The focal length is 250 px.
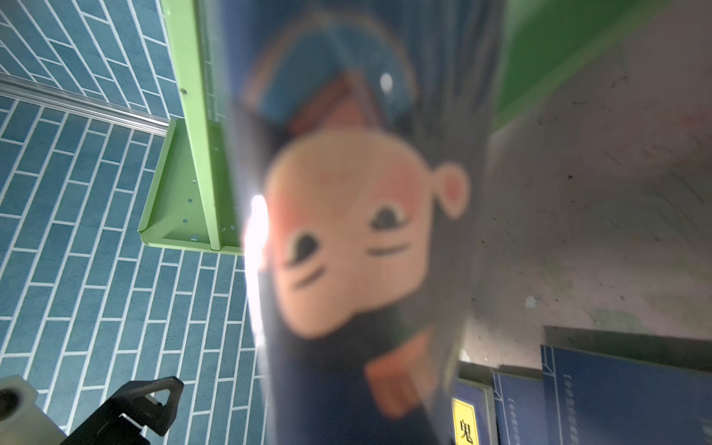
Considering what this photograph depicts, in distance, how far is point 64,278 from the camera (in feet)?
1.748

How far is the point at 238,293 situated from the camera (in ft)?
2.199

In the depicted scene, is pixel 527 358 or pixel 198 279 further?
pixel 198 279

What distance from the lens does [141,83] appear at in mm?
560

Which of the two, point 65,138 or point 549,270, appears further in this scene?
point 65,138

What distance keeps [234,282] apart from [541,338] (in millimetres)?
676

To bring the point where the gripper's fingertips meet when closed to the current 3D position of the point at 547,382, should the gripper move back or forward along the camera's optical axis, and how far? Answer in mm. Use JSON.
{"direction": "forward", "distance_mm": 101}

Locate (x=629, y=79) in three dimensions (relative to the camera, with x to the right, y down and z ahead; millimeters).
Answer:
(197, -106, 185)

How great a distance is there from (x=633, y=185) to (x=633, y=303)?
0.076 m

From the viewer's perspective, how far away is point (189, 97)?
0.127 m

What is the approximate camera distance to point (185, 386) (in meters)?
0.578

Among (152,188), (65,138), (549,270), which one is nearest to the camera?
(549,270)

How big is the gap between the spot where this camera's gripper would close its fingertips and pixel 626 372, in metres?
0.176

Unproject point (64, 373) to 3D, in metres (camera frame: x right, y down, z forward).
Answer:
(-0.597, 0.261, 0.502)

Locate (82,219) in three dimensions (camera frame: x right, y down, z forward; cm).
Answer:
(-63.2, -2.8, 56.7)

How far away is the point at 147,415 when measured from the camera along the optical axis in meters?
0.241

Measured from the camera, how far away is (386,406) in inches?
2.81

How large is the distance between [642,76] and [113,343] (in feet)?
2.907

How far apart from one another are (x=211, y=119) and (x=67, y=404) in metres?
0.708

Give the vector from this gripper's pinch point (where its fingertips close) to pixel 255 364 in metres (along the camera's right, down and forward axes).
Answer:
(-0.275, 0.268, 0.554)

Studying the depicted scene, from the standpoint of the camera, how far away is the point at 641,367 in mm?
148

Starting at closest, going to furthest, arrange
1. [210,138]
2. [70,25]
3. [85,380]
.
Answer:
1. [210,138]
2. [70,25]
3. [85,380]

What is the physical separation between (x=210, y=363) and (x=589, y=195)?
758 mm

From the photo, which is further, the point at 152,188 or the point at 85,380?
the point at 85,380

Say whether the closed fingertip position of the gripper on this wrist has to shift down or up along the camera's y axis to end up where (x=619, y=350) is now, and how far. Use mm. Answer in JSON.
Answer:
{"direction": "down", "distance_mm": 24}

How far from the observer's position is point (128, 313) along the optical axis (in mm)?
564

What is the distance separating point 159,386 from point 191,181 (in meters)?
0.256
